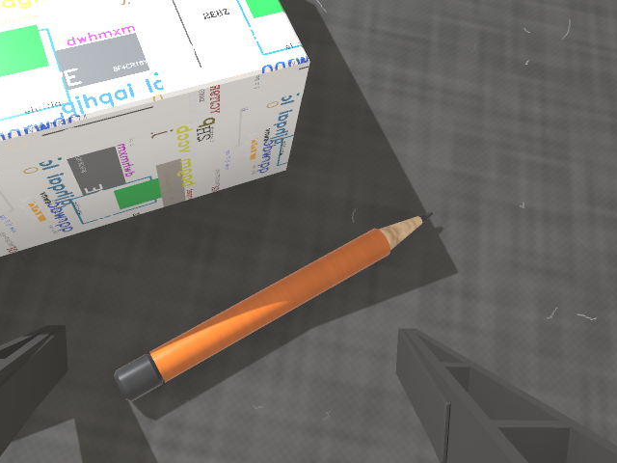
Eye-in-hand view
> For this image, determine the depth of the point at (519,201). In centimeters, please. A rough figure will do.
Approximately 20 centimeters
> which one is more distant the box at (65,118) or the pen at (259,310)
The pen
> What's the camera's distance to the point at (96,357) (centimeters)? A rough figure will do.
Approximately 16 centimeters
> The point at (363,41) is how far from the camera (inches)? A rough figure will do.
Approximately 9 inches
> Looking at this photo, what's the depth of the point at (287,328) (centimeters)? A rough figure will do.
Approximately 17 centimeters
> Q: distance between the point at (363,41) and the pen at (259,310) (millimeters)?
Approximately 116 millimeters
